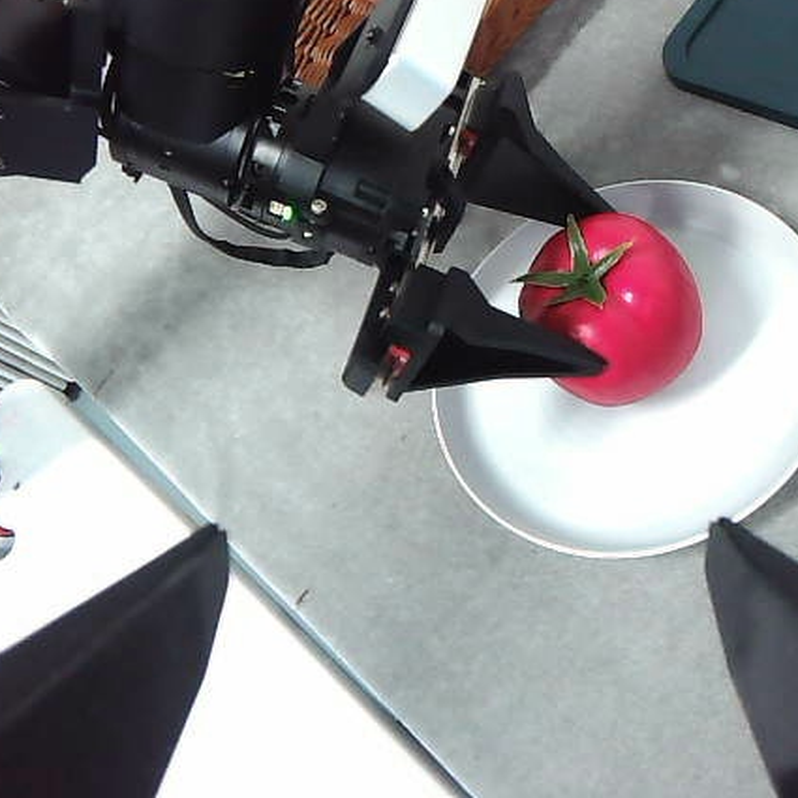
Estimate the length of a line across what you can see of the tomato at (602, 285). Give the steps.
Real size ≈ 7.7 cm
Opposite edges: (570, 225), (658, 391)
Apparent size = √((658 - 570)² + (391 - 225)²) = 188 px
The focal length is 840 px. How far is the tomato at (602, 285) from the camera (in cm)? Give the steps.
Distance from the camera = focal length · real size / apparent size = 840 · 7.7 / 188 = 34.4 cm
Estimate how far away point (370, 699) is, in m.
0.388
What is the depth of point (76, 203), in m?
0.654
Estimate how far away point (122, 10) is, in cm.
23.8
